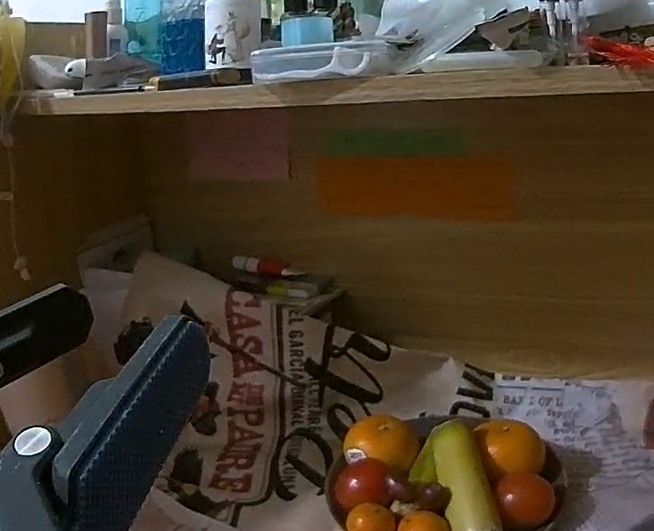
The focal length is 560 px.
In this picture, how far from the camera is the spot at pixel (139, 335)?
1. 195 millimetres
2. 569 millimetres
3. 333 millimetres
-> 2
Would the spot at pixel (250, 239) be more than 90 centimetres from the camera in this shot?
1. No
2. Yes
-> 1
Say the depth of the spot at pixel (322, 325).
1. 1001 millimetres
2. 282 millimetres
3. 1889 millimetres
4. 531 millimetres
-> 4
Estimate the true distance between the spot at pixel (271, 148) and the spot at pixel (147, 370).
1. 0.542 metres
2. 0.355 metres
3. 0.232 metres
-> 1
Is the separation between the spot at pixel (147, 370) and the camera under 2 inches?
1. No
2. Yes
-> 1
